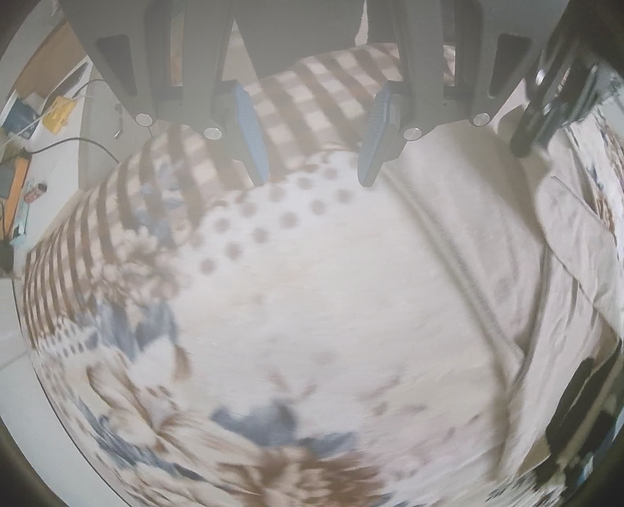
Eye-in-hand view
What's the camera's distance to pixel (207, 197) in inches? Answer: 5.3
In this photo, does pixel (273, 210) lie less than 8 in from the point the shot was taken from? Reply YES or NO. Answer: YES
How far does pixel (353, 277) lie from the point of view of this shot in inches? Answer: 4.9
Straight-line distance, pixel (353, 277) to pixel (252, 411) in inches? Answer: 4.1
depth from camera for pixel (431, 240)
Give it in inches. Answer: 4.9
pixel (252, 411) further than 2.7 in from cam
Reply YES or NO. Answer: YES
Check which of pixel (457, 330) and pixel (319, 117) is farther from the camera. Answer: pixel (319, 117)
